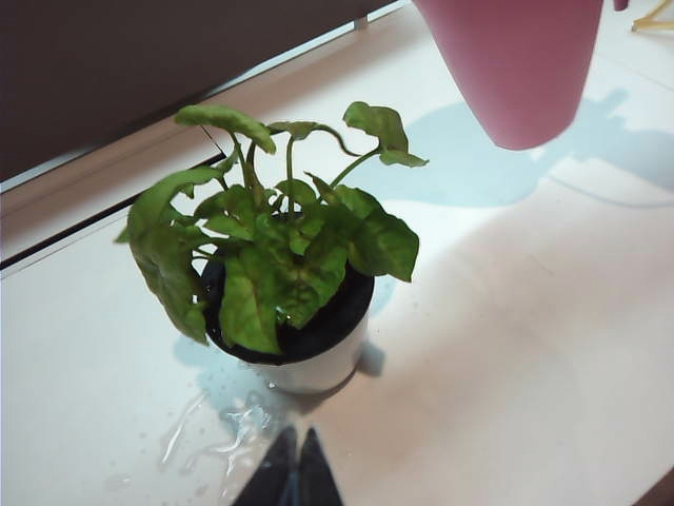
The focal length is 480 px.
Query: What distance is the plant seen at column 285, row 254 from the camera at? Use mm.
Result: 274 mm
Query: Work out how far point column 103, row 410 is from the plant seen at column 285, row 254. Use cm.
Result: 29.6 cm
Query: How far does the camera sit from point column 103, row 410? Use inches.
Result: 17.6 in
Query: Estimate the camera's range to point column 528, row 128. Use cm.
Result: 41.6 cm
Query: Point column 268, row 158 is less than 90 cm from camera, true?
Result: yes
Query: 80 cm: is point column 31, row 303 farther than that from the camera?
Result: no
